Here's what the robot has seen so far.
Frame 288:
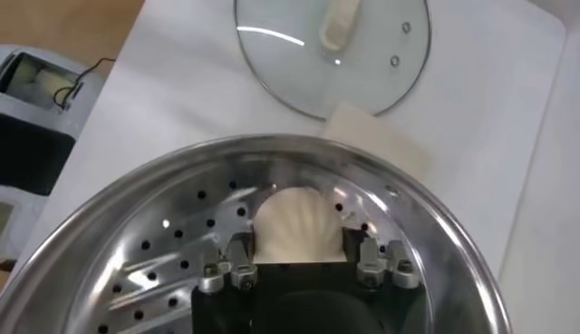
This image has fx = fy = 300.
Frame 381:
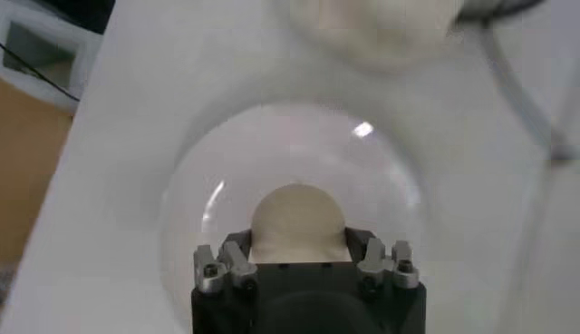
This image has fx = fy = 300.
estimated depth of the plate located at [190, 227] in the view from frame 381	13.4in
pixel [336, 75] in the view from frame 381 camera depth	14.6in
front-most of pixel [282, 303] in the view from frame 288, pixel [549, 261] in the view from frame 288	pixel [282, 303] in the view from frame 288
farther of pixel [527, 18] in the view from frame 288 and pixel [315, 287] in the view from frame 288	pixel [527, 18] in the view from frame 288
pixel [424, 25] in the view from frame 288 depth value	17.4in
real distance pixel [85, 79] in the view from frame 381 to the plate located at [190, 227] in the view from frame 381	28.4in
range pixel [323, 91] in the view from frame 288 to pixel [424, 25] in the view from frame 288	7.5in
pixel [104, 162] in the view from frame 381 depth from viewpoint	13.3in
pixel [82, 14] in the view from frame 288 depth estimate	41.9in
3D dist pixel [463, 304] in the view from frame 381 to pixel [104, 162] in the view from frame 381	19.1in
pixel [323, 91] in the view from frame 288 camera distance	16.2in
